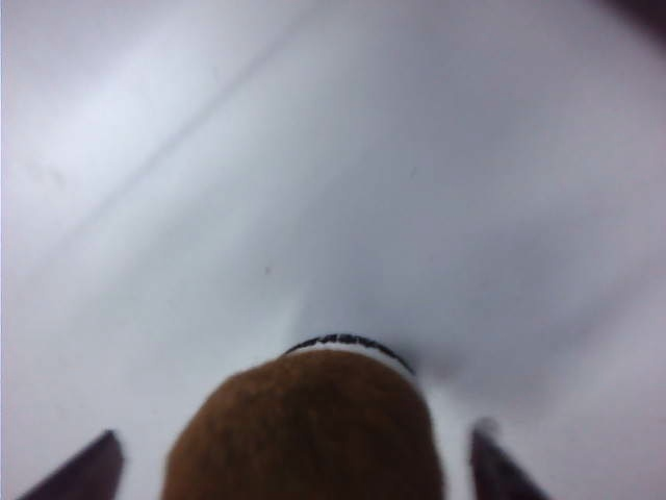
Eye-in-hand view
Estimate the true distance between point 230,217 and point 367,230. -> Around 5.1 cm.
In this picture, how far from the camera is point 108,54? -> It's about 17.7 cm away.
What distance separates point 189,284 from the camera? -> 17.9 cm or so.
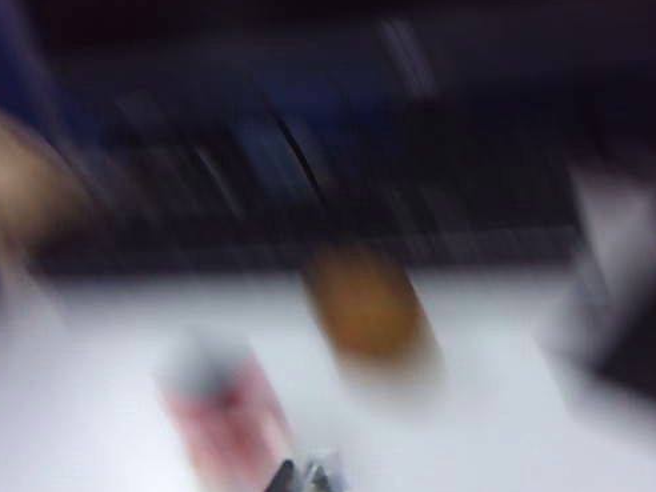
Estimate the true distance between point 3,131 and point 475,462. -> Around 47.4 cm.
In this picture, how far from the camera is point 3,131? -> It's about 54.0 cm away.
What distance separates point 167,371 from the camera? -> 41.6 cm or so.
